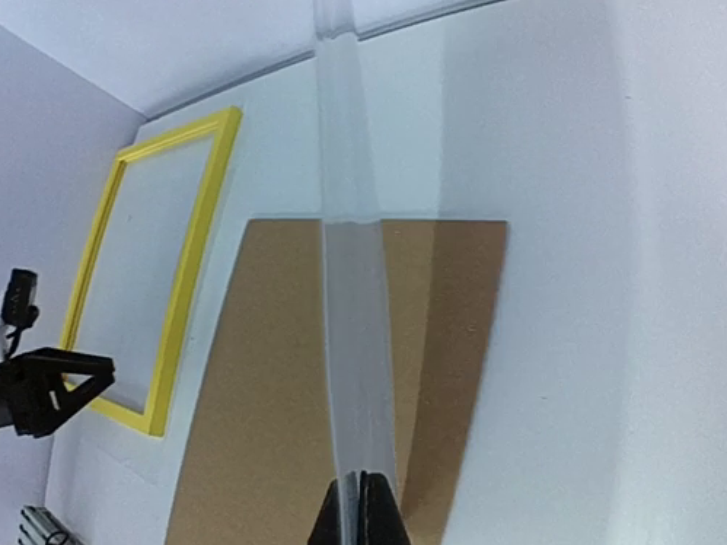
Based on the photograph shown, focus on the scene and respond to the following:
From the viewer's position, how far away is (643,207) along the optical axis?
323mm

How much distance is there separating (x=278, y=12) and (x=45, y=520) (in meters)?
0.842

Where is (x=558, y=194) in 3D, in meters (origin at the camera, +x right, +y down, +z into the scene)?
(0.151, -0.059, 0.365)

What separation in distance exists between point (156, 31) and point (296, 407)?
1.862 feet

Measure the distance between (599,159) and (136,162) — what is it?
743mm

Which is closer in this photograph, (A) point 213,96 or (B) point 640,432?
(B) point 640,432

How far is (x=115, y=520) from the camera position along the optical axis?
0.546m

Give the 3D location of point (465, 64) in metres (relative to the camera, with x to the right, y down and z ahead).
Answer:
(0.101, -0.203, 0.455)

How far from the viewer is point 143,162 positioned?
0.780 metres

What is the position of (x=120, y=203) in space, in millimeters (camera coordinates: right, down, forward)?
(-419, -115, 787)

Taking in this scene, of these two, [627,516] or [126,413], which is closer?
[627,516]

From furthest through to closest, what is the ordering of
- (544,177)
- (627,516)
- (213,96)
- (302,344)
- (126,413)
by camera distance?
(213,96), (126,413), (302,344), (544,177), (627,516)

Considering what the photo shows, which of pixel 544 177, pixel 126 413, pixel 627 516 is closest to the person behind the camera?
pixel 627 516

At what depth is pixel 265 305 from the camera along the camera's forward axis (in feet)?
1.656

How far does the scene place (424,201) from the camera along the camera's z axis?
0.434m

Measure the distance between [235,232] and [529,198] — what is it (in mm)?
341

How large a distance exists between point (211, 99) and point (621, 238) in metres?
0.621

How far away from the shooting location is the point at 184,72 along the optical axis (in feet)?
2.413

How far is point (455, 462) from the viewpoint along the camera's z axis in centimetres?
34.6

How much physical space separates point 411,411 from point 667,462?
0.194m

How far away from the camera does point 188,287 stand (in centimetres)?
58.3

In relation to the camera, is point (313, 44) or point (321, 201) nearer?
point (321, 201)

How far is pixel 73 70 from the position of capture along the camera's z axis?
0.748 metres
